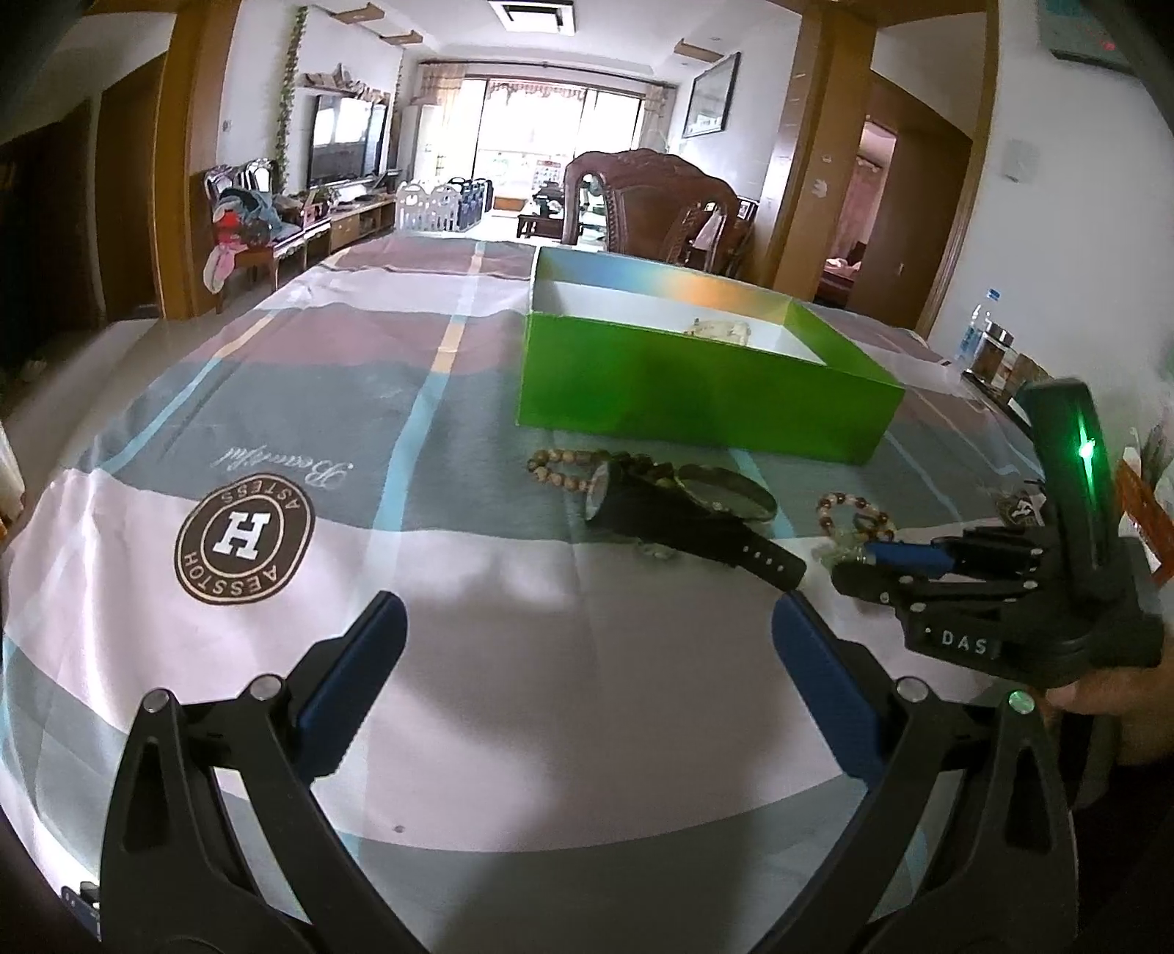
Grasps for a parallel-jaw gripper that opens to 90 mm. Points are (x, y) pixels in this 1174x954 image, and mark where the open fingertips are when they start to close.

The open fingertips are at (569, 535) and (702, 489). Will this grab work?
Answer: Yes

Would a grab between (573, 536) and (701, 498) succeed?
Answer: Yes

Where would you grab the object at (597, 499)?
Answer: [[581, 559], [710, 499]]

